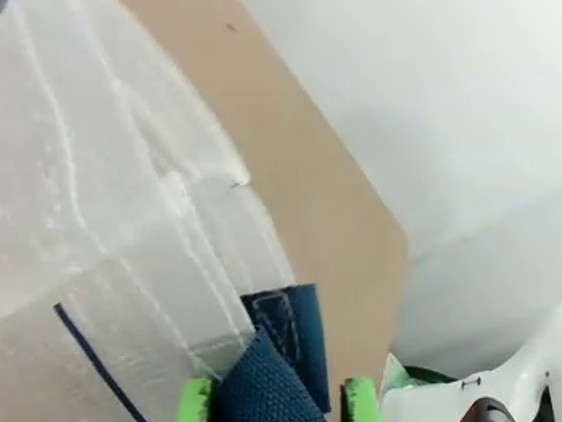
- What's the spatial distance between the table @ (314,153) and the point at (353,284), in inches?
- I get 7.6 inches.
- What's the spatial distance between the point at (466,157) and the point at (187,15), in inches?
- I get 42.7 inches.
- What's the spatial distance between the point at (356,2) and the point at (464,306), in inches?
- I get 43.1 inches.
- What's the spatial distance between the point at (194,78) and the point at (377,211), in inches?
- I get 15.3 inches.
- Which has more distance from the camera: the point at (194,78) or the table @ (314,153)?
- The table @ (314,153) is farther.
